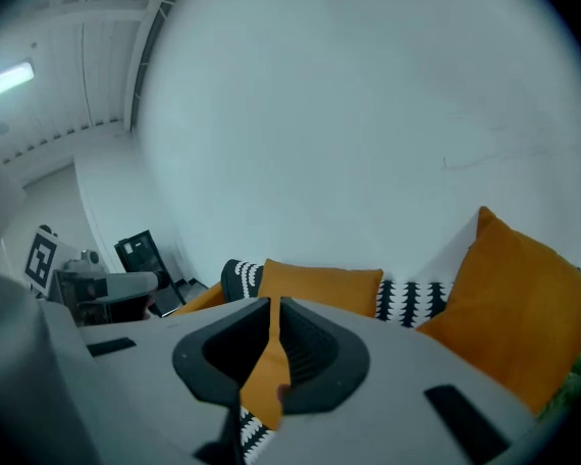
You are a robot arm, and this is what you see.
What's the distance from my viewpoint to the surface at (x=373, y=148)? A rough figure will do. I'd estimate 31 cm.
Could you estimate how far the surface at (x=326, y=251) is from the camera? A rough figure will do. Estimated at 51 cm.
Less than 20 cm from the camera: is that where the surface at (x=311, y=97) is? no
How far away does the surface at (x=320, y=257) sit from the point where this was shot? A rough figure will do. Depth: 53 cm.
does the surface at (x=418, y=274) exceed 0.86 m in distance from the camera no
